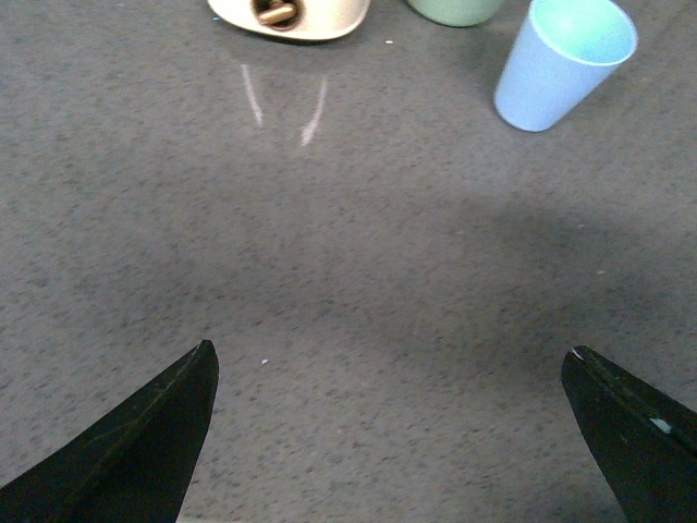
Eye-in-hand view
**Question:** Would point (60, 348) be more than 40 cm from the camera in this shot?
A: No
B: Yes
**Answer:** A

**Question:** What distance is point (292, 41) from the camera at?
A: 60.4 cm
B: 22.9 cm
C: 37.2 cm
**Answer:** C

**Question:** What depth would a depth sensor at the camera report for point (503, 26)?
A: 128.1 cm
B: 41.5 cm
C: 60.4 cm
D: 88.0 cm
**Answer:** B

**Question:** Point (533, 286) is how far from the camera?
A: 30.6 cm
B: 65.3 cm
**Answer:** A

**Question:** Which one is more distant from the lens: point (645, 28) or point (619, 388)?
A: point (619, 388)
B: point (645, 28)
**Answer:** B

